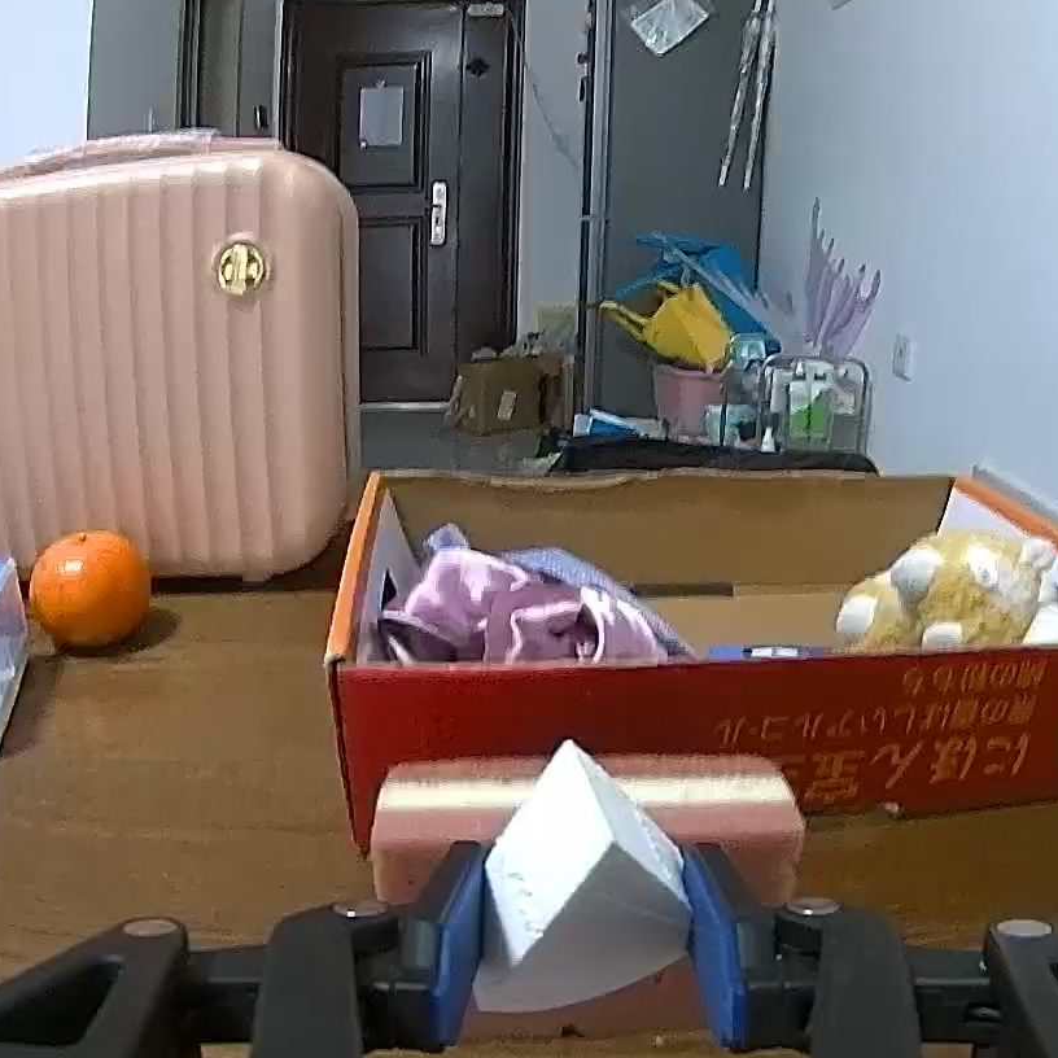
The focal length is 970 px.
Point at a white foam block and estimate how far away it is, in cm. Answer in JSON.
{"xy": [584, 882], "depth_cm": 12.4}
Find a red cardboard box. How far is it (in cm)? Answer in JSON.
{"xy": [742, 560], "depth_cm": 52.3}
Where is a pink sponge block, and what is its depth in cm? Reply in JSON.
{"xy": [707, 800], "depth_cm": 22.0}
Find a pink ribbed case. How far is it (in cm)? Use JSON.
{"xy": [58, 361], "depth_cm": 44.0}
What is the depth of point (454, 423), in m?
4.286
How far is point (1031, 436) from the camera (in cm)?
137.5
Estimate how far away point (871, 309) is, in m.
2.005
